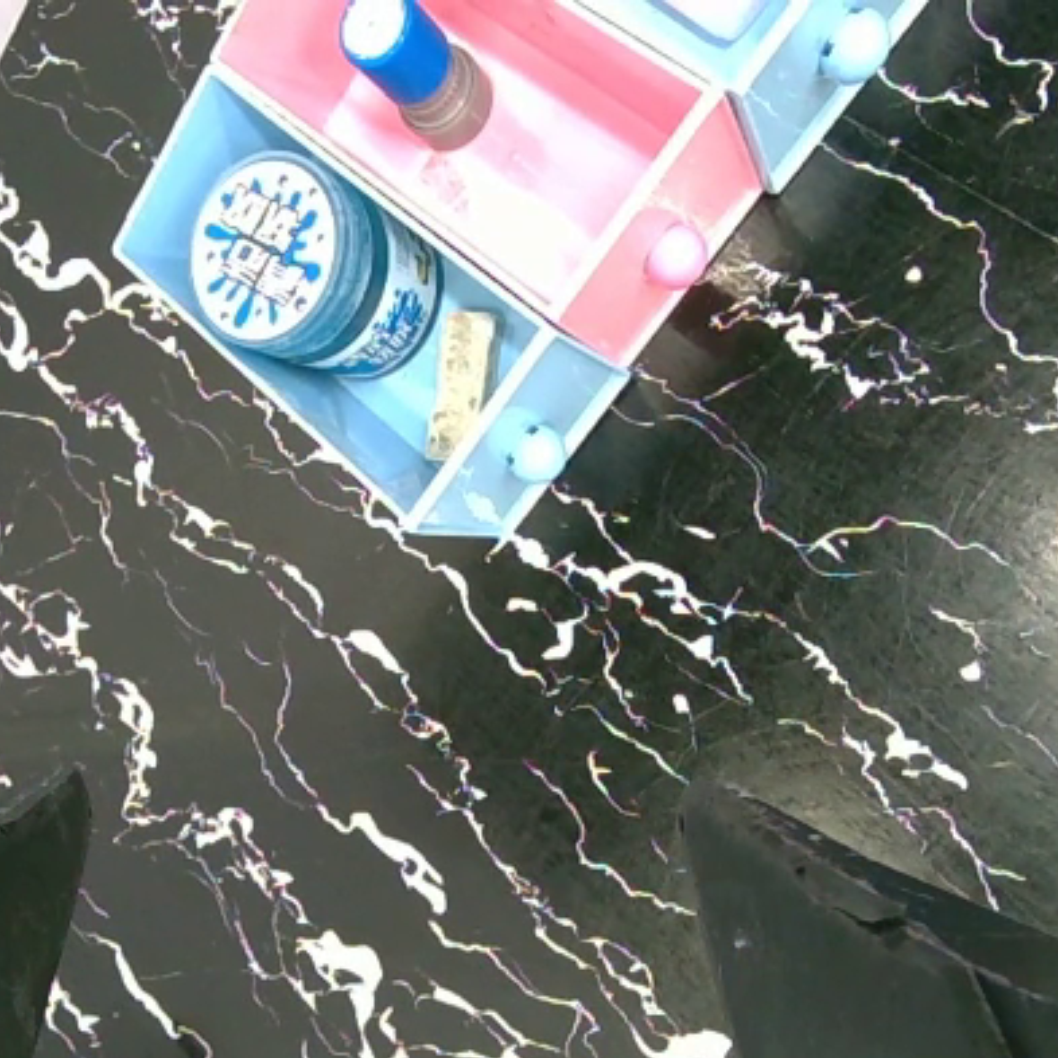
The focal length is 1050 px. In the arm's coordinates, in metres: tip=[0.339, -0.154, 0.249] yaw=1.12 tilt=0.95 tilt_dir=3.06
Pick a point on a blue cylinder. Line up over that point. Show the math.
Blue cylinder: pixel (407, 65)
Where the gripper would land: (703, 711)
Error right in the image: about -0.084 m
Error up in the image: about 0.211 m
Image right, in the arm's axes = (cos(yaw), sin(yaw)) = (cos(1.12), sin(1.12)) = (0.436, 0.900)
Image up, in the arm's axes = (-sin(yaw), cos(yaw)) = (-0.900, 0.436)
Move = error right * image right + error up * image up = -0.084 * (0.436, 0.900) + 0.211 * (-0.900, 0.436) = (-0.227, 0.016) m
Target = tip + move = (0.339, -0.154) + (-0.227, 0.016) = (0.112, -0.138) m
Length of the move = sqrt((-0.227)^2 + 0.016^2) = 0.228 m
Lined up already (within 0.02 m)? 0.228 >= 0.02, so no
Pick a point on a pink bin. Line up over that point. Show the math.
Pink bin: pixel (604, 154)
Where the gripper would land: (703, 711)
Error right in the image: about -0.035 m
Error up in the image: about 0.195 m
Image right, in the arm's axes = (cos(yaw), sin(yaw)) = (cos(1.12), sin(1.12)) = (0.436, 0.900)
Image up, in the arm's axes = (-sin(yaw), cos(yaw)) = (-0.900, 0.436)
Move = error right * image right + error up * image up = -0.035 * (0.436, 0.900) + 0.195 * (-0.900, 0.436) = (-0.191, 0.054) m
Target = tip + move = (0.339, -0.154) + (-0.191, 0.054) = (0.148, -0.100) m
Length of the move = sqrt((-0.191)^2 + 0.054^2) = 0.198 m
Lined up already (within 0.02 m)? 0.198 >= 0.02, so no
